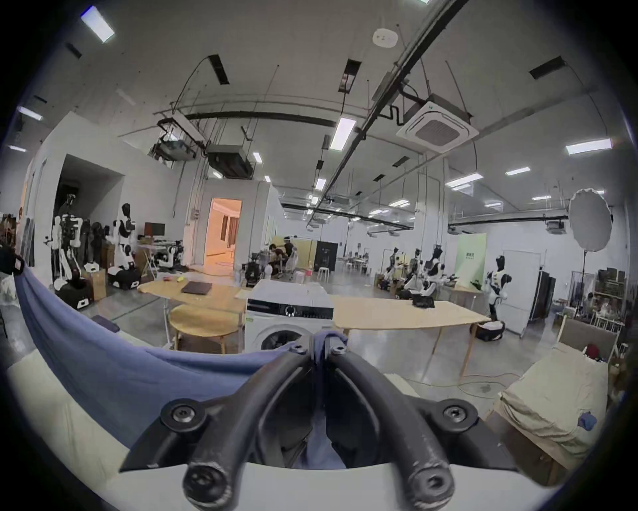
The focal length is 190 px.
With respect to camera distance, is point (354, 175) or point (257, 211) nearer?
point (257, 211)

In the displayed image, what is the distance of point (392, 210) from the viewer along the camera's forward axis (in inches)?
319.85

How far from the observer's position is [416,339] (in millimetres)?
2560

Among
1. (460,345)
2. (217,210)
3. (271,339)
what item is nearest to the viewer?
(271,339)

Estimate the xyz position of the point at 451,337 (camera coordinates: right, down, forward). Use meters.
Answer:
(2.312, 1.424, 2.583)

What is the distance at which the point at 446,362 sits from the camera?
71.61 inches

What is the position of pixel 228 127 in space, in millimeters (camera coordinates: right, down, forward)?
(-3259, -4620, 5283)

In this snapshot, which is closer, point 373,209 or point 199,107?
point 199,107

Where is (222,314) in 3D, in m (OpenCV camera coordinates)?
(-0.961, 0.586, 1.671)

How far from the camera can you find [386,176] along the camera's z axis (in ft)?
27.626

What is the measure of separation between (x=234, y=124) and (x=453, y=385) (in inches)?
330.99

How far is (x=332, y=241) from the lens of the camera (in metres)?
8.179

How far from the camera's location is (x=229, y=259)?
20.822 ft

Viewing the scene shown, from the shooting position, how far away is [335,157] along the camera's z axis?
7.472 m

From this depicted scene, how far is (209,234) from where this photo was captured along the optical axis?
5.976 meters

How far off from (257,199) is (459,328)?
649.0 centimetres

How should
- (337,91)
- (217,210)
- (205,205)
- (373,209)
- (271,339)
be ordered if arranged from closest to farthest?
(271,339)
(337,91)
(205,205)
(217,210)
(373,209)

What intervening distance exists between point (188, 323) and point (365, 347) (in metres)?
2.155

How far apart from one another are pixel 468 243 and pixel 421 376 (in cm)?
386.7

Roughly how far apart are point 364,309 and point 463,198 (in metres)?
8.882

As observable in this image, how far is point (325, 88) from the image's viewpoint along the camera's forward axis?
3.536 metres

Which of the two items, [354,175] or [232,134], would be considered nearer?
[232,134]

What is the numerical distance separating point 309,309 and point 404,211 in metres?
8.290
